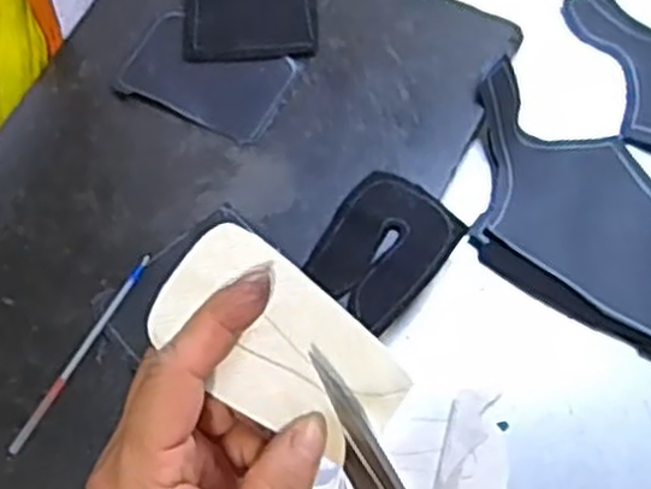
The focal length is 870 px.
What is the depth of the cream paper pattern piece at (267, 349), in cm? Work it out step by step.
Opposite edges: (179, 264), (382, 433)
Physical size ~ 8.3 cm
Apparent size = sqrt((382 - 179)**2 + (433 - 264)**2) = 264 px
Distance = focal length * physical size / apparent size = 870 * 8.3 / 264 = 27.4 cm
